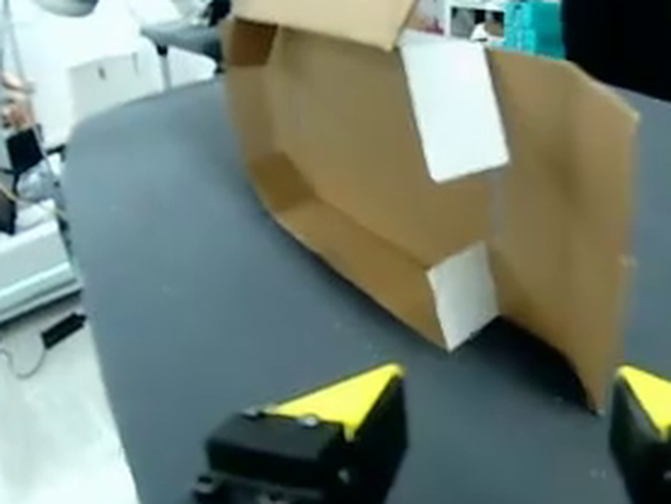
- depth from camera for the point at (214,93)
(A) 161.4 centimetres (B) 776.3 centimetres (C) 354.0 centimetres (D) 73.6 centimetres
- D
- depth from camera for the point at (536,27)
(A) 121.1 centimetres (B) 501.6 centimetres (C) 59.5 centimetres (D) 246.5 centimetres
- D
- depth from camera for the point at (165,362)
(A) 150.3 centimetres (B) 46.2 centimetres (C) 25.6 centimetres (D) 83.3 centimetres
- C
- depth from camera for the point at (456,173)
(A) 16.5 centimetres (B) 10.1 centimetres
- A
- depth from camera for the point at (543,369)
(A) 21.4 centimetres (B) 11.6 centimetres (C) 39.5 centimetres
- A
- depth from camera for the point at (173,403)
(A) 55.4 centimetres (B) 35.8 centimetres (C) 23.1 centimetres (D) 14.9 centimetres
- C
